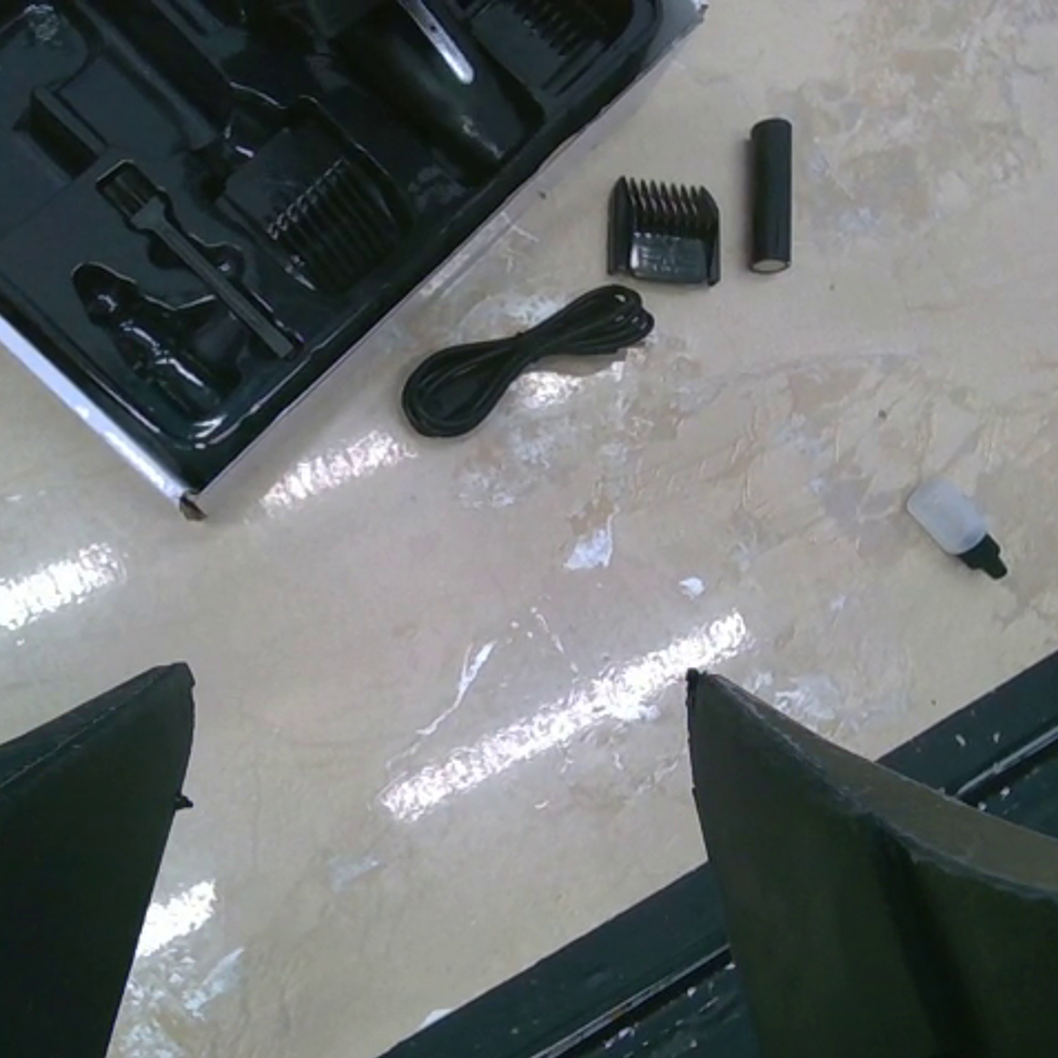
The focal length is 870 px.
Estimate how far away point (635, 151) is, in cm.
38.4
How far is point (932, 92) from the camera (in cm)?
42.2
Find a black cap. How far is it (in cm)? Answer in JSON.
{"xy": [985, 555], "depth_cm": 39.0}
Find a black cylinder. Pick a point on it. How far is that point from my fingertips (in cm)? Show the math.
Where the fingertips would meet: at (436, 682), depth ≈ 14.8 cm
Black cylinder: at (772, 134), depth ≈ 38.5 cm
Ahead = object depth - fingertip depth = 38.5 - 14.8 = 23.7 cm
Right of the fingertips ≈ 13.7 cm
Down from the fingertips ≈ -20.6 cm
Straight-line distance = sqrt(ahead^2 + right^2 + down^2) = sqrt(23.7^2 + 13.7^2 + (-20.6)^2) = 34.3 cm
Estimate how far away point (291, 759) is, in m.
0.33
